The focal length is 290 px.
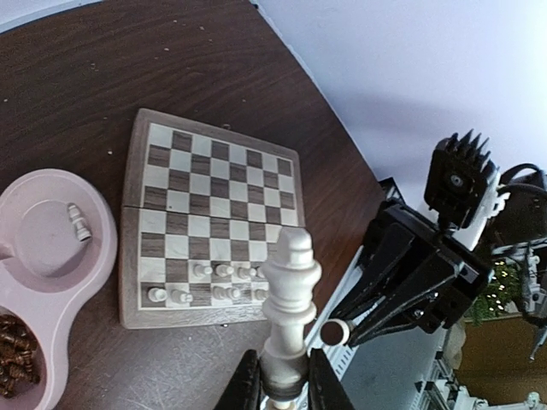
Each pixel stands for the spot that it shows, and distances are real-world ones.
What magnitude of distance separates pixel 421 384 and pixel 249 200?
28.48 inches

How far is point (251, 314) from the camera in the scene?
38.1 centimetres

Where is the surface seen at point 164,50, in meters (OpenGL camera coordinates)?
(-0.202, 0.282, -0.418)

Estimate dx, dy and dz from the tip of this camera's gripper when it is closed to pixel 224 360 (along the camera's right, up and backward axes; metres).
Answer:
(-0.080, -0.151, -0.268)

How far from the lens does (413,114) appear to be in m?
0.635

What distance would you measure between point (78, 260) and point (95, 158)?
0.134 m

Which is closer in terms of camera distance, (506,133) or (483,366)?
(506,133)

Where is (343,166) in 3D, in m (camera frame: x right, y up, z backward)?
(0.142, 0.108, -0.646)

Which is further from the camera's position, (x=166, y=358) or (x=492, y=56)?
(x=492, y=56)

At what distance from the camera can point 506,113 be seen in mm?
491

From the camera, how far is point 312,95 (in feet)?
2.127

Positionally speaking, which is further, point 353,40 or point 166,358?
point 353,40

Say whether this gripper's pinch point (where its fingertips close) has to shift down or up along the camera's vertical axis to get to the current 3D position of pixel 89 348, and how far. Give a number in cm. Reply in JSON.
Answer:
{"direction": "down", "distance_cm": 10.3}

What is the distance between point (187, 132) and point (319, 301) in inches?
14.11

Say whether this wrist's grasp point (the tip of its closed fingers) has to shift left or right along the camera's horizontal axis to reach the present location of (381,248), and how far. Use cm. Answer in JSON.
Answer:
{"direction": "right", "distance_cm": 6.5}

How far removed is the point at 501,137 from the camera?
0.527 meters

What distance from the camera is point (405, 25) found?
1.682 feet

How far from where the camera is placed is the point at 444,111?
22.90 inches

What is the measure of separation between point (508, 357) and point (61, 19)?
3.142 metres

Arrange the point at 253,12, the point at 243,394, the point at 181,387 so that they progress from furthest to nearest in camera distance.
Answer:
the point at 253,12 > the point at 181,387 > the point at 243,394

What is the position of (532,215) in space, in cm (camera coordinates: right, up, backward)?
(19.7, -0.2, -16.7)

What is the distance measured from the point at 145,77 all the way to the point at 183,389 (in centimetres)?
45.8

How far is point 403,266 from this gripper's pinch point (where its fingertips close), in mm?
120

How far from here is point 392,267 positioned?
0.567 ft

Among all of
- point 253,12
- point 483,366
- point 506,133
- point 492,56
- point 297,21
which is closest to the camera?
point 492,56

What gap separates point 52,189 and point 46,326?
148mm

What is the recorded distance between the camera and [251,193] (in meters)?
0.432
